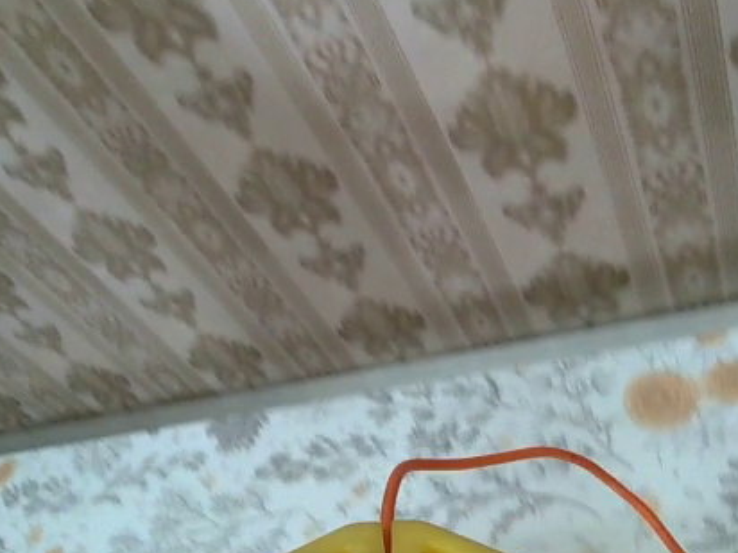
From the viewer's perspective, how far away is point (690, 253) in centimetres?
42.2

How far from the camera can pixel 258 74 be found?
0.369 metres

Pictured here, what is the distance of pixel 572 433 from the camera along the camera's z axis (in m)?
0.415

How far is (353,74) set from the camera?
0.363 meters

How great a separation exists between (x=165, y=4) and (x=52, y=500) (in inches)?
17.20

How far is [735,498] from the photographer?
13.79 inches

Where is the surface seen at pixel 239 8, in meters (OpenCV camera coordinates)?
(-0.063, -0.131, 0.343)

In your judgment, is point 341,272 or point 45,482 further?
point 45,482

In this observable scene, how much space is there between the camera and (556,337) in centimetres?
48.1

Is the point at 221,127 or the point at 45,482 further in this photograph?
the point at 45,482

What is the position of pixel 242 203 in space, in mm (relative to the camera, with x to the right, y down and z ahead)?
(-79, -46, 440)

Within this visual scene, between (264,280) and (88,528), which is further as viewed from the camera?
(88,528)

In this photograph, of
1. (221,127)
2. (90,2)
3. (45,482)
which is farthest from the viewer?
(45,482)

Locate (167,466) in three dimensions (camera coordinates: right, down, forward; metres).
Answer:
(-0.160, 0.150, 0.551)

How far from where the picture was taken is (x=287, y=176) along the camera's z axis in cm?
42.0

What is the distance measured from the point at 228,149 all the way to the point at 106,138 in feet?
0.242

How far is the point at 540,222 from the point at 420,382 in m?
0.147

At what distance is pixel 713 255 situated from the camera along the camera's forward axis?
42.1 centimetres

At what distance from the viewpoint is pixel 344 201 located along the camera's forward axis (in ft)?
1.406

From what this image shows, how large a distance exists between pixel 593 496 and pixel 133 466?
370 mm

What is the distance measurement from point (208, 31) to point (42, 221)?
205mm

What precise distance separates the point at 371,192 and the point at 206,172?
3.96 inches

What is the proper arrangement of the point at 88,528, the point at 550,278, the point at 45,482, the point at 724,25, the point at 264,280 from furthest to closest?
the point at 45,482
the point at 88,528
the point at 264,280
the point at 550,278
the point at 724,25
